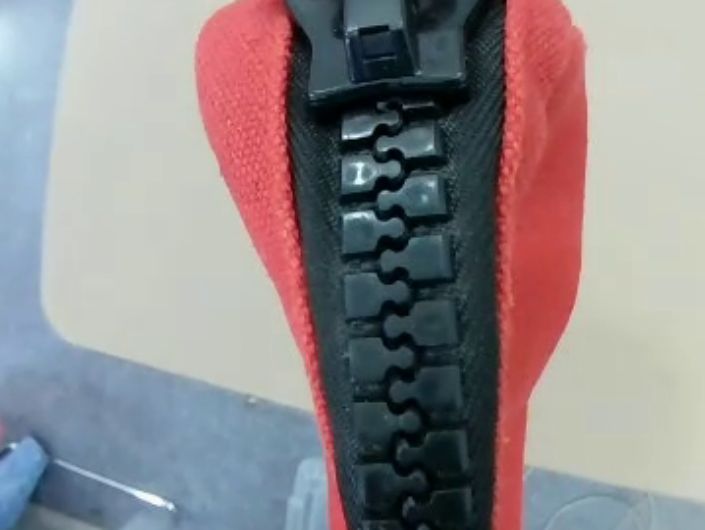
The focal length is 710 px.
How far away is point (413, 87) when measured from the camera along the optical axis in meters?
0.084

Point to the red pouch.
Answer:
(537, 171)

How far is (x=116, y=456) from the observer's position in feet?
5.213

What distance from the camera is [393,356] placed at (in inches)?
3.15

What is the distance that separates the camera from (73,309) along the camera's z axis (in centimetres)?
48.1

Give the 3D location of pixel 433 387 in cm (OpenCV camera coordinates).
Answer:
(0.9, 1.4, 8.0)

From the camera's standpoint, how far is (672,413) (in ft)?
1.337

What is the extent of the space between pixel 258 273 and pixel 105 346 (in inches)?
5.16

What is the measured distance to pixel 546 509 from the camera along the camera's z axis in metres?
1.344

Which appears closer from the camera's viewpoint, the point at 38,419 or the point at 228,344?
the point at 228,344

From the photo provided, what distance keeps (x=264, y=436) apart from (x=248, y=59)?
1.456 meters

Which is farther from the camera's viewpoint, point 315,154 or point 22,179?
point 22,179

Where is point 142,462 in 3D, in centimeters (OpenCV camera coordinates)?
(-49.5, 45.5, 157.7)

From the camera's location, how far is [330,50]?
0.089 m

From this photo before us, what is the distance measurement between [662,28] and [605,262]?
0.142 metres

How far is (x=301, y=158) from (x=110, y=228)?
0.403 m

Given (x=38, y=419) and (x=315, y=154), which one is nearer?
(x=315, y=154)

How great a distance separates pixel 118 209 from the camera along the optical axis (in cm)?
45.8
